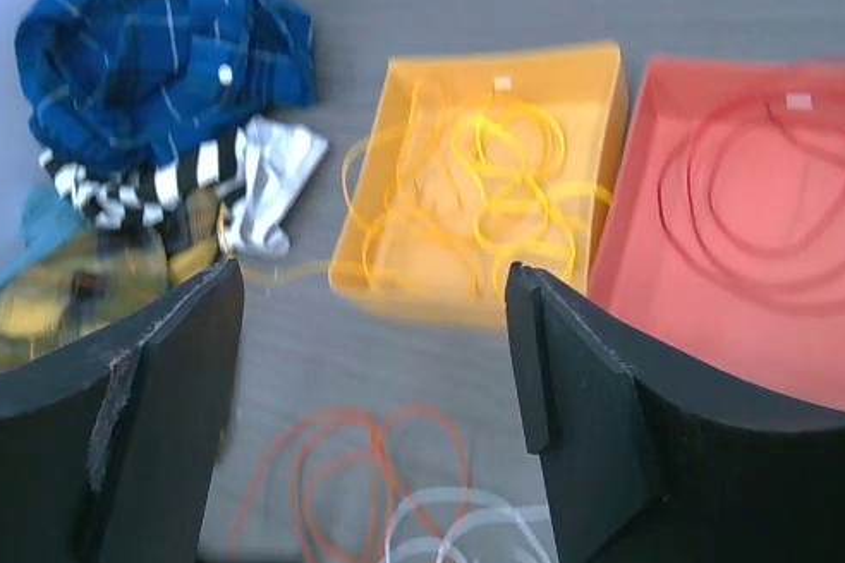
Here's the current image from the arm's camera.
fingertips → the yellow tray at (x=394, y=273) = 15 in
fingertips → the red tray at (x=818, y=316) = 14 in
